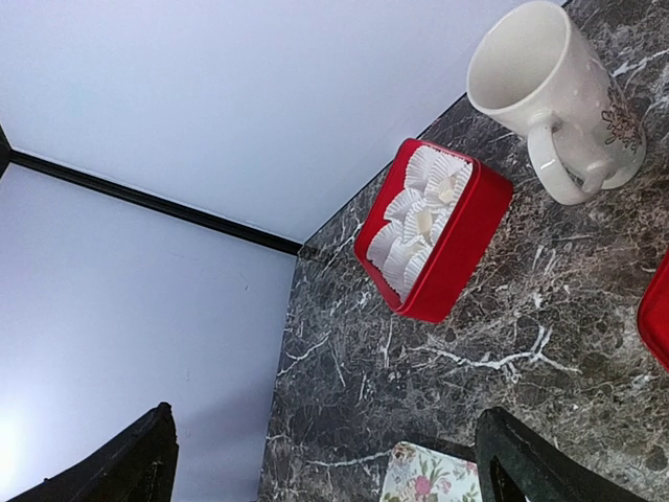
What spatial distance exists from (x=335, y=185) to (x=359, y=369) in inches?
16.34

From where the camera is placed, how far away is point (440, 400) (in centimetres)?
34.1

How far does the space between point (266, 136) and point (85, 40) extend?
0.40m

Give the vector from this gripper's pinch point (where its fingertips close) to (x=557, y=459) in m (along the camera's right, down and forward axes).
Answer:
(0.052, -0.005, -0.034)

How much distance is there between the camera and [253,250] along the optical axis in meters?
1.01

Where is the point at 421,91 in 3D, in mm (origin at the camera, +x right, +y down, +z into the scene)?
(152, -252, 514)

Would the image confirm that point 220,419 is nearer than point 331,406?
No

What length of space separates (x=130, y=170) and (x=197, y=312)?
41.0cm

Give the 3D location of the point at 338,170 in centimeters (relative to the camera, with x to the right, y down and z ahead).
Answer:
(2.7, -16.7, 73.0)

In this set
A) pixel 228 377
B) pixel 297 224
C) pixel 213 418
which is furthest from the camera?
pixel 297 224

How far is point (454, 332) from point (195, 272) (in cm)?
73.5

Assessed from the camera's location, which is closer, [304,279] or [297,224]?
[304,279]

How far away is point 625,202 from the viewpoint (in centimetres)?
21.0

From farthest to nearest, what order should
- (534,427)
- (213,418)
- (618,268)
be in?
1. (213,418)
2. (534,427)
3. (618,268)

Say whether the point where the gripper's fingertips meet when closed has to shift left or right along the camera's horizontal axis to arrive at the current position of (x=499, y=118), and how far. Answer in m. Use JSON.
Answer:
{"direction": "right", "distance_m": 0.108}

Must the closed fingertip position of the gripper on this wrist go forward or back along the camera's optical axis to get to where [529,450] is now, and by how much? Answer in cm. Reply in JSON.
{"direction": "back", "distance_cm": 2.8}

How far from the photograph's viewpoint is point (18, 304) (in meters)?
0.67

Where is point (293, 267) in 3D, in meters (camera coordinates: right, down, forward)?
(-0.093, 0.045, 1.039)

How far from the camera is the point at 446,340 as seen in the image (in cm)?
36.7

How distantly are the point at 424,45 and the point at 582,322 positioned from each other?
41.3cm

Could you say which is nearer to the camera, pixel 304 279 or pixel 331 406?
pixel 331 406

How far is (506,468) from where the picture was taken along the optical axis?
2.94 inches

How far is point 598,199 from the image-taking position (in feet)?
0.77

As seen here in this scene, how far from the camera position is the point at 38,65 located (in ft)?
1.65

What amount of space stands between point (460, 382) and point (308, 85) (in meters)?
0.48

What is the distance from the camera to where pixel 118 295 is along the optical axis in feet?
2.63

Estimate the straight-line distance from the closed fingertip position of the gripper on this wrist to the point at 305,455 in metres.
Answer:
0.58
